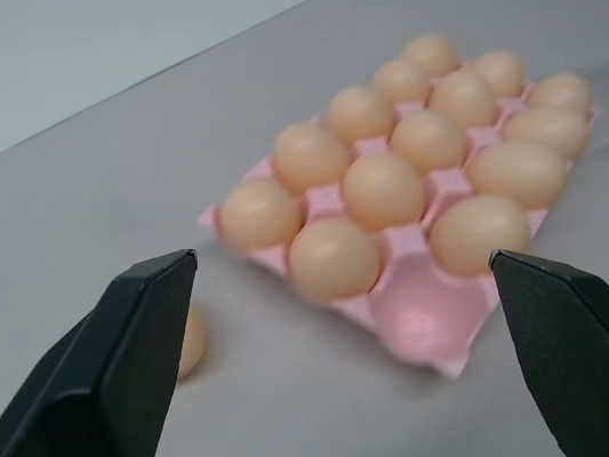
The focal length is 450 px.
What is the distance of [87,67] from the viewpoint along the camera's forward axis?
0.369 metres

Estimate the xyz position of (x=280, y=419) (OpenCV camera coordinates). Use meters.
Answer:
(-0.010, 0.078, 0.180)

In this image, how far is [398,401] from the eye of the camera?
185 mm

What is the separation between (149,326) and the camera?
7.2 centimetres

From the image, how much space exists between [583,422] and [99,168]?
28.5 centimetres

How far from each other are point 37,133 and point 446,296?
0.288 m

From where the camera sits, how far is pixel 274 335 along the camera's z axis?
0.207m

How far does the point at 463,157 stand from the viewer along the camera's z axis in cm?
24.1

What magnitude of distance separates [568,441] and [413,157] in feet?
0.569

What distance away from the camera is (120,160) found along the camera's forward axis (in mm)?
291

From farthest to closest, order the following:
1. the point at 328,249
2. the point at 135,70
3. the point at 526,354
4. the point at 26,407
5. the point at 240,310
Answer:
1. the point at 135,70
2. the point at 240,310
3. the point at 328,249
4. the point at 526,354
5. the point at 26,407

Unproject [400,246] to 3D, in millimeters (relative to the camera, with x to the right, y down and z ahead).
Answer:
(43, 8, 200)

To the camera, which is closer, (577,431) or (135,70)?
(577,431)

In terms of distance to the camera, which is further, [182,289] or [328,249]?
[328,249]

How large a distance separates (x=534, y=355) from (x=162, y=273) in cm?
7.2

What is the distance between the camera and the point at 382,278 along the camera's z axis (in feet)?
0.655

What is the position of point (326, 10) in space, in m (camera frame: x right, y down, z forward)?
(0.022, -0.215, 0.448)

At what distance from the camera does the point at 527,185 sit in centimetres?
21.2

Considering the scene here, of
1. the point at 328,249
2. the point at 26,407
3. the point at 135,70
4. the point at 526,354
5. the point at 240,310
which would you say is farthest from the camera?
the point at 135,70

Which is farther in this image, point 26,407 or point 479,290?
point 479,290

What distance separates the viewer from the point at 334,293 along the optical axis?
0.610ft

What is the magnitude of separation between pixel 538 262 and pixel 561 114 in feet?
0.638

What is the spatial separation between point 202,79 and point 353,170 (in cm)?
20.0
